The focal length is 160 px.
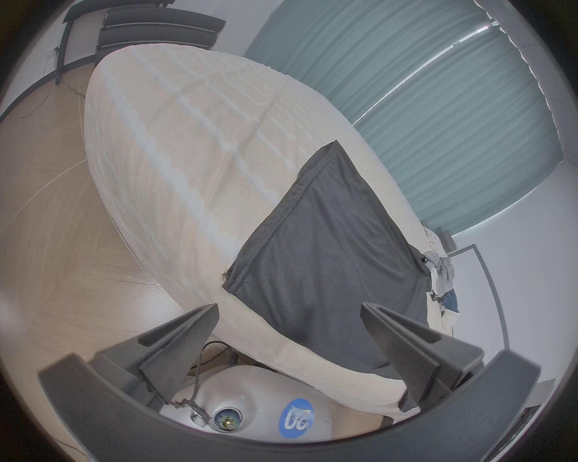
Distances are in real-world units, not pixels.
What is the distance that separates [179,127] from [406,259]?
575 millimetres

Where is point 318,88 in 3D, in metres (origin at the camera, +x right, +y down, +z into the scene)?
(0.312, -1.464, 1.240)

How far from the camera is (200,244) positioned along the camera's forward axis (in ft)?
0.392

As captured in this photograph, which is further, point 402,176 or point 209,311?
point 402,176

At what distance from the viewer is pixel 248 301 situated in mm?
115

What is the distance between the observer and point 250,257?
129 mm

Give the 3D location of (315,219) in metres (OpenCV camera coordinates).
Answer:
(0.034, -0.015, 0.195)

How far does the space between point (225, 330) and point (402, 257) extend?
448mm

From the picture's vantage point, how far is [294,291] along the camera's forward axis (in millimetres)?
140

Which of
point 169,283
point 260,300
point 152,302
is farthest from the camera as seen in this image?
point 152,302

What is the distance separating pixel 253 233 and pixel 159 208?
0.091m

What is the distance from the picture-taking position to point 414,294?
0.340 m

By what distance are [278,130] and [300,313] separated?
28.4 centimetres

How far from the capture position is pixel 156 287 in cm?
35.9

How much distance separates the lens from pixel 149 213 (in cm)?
11.9

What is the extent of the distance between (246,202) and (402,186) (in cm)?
185.4

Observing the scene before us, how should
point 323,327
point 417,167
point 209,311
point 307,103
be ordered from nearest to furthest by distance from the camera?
point 209,311 < point 323,327 < point 307,103 < point 417,167

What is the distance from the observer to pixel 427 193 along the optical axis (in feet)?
4.304

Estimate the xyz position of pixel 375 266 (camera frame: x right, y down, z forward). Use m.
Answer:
(0.153, 0.061, 0.250)

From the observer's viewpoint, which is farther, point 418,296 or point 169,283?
point 418,296

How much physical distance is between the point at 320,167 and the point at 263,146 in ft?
0.373

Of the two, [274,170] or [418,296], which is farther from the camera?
[418,296]

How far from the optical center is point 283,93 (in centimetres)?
38.6
